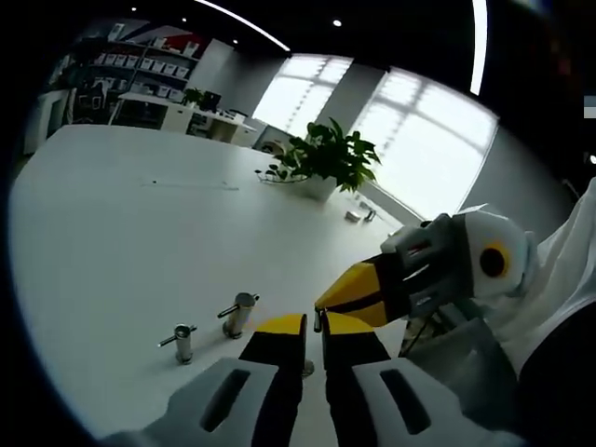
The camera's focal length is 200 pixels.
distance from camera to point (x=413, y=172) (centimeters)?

around 215 centimeters

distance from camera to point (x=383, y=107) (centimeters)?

around 226 centimeters

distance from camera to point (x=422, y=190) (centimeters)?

around 211 centimeters

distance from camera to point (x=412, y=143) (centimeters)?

around 212 centimeters

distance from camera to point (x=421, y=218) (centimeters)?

around 211 centimeters

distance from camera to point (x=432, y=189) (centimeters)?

around 204 centimeters

